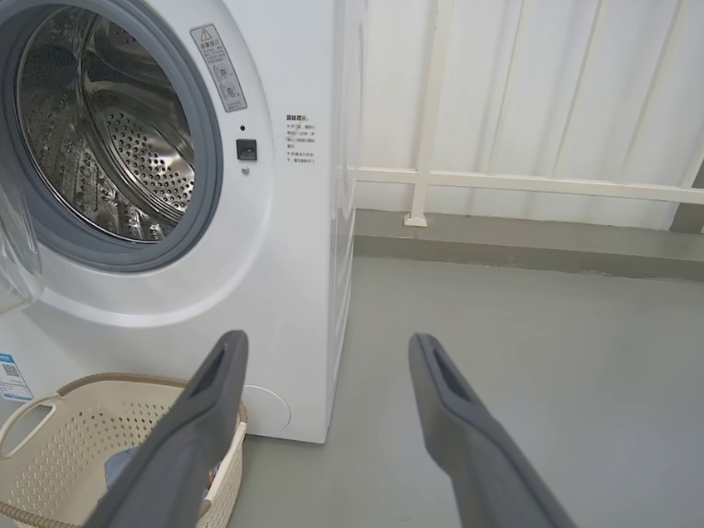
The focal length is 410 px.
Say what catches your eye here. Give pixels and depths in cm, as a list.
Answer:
- white railing (573, 182): 117.2 cm

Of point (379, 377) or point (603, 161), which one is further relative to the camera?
point (603, 161)

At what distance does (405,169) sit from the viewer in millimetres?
1185

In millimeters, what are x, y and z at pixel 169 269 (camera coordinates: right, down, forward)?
(-235, 7, 505)

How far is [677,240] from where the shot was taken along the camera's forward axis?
48.92 inches

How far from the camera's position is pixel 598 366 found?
83.9 cm

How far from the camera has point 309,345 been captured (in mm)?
510

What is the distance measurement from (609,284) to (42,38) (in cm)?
130.8

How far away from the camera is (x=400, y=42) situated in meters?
1.09

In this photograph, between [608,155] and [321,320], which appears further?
[608,155]

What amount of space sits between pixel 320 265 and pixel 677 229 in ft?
4.28

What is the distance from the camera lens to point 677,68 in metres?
1.06

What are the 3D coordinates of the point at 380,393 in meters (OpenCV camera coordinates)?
(0.049, 0.232, 0.732)

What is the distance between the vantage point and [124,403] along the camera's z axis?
1.864ft

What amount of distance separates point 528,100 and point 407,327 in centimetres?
70.2

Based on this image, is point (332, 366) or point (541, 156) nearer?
point (332, 366)

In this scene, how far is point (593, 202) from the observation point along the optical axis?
128.6 centimetres

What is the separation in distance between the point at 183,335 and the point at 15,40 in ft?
1.27
